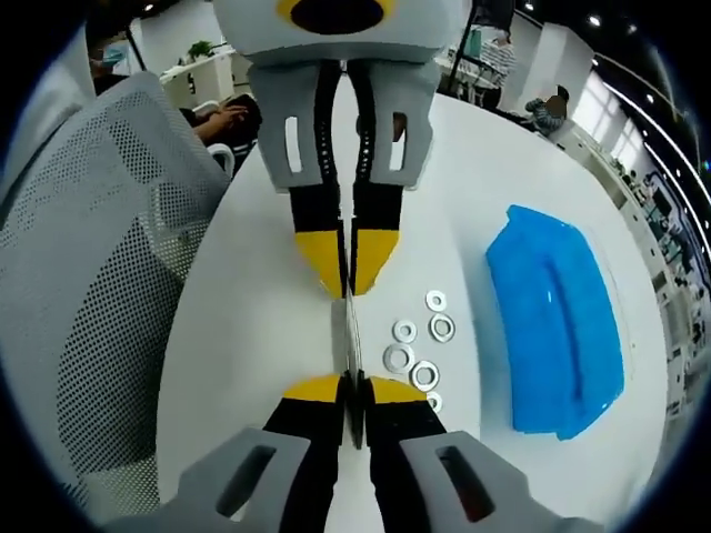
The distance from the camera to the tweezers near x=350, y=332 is 13.3 centimeters.
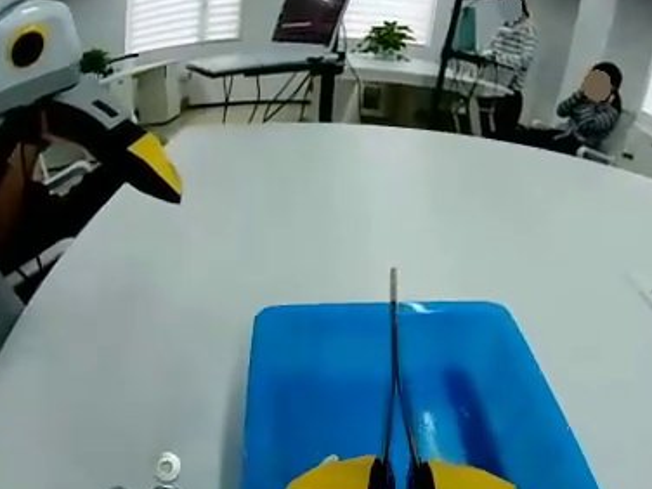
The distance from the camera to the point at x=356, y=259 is 29.1 centimeters.
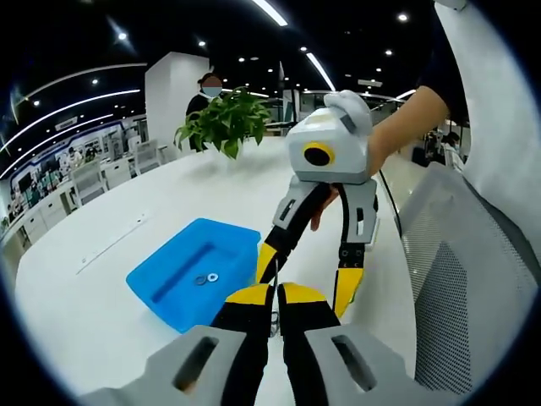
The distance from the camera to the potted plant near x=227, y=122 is 54.0 centimeters.
